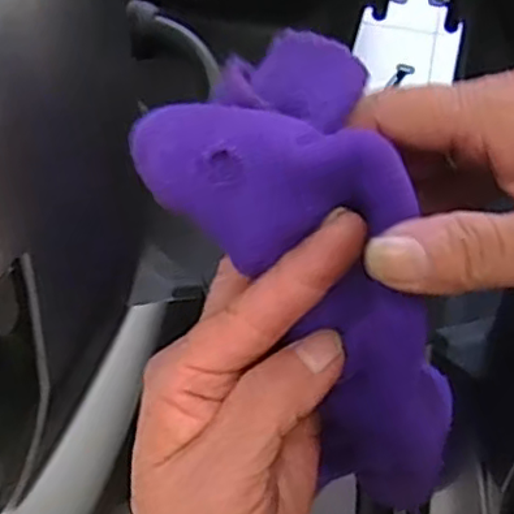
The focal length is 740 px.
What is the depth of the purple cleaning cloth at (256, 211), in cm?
22.6
